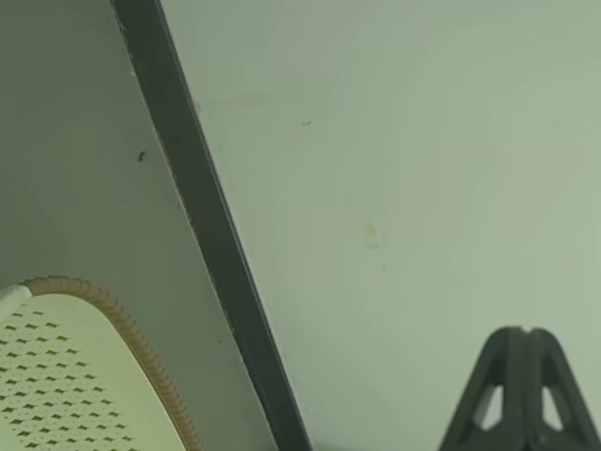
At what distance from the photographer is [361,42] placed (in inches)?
25.70

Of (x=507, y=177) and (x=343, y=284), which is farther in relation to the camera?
(x=343, y=284)

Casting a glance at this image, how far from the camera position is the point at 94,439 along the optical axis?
54.1 centimetres

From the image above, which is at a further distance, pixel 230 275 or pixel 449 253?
pixel 230 275

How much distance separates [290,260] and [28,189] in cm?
25.7

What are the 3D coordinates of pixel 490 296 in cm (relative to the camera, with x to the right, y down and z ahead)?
(20.4, 7.5, 67.9)

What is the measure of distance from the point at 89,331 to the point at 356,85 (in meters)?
0.343

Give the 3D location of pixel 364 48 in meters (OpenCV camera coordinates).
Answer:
(0.064, -0.169, 0.653)

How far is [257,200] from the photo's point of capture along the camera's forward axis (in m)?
0.757

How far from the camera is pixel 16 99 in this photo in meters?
0.638

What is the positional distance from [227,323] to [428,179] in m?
0.321

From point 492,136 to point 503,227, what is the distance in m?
0.095

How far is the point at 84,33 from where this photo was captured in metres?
0.714

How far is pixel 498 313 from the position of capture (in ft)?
2.216

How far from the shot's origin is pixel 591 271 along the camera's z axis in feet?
2.038

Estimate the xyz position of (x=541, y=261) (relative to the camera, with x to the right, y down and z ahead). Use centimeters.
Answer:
(24.9, 3.3, 64.1)

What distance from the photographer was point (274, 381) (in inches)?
32.82

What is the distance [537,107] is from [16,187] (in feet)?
1.497

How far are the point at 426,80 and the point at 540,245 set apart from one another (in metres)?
0.201

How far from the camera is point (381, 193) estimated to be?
694 mm

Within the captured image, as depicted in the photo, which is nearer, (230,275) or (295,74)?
(295,74)
